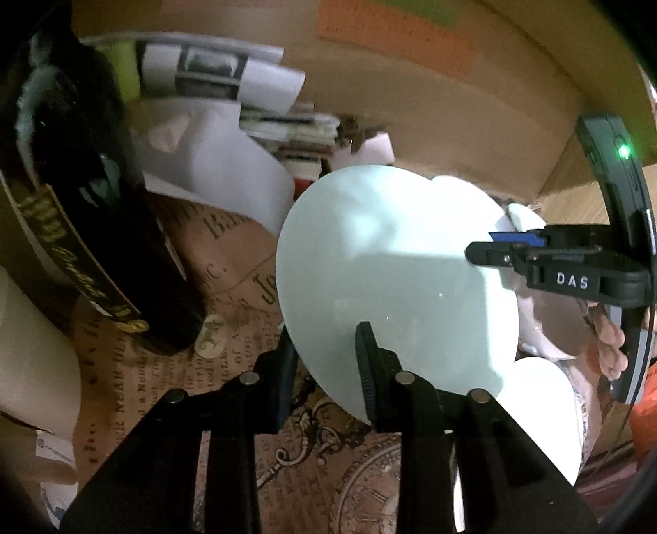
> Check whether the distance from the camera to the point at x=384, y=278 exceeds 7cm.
Yes
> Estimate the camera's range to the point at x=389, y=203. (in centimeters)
Approximately 18.3cm
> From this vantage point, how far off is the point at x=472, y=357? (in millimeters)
Approximately 140mm
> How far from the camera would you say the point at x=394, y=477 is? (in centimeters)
Approximately 12.4cm
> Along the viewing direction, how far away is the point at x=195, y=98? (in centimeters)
Approximately 11.9cm
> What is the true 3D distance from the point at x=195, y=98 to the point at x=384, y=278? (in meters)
Approximately 0.172m
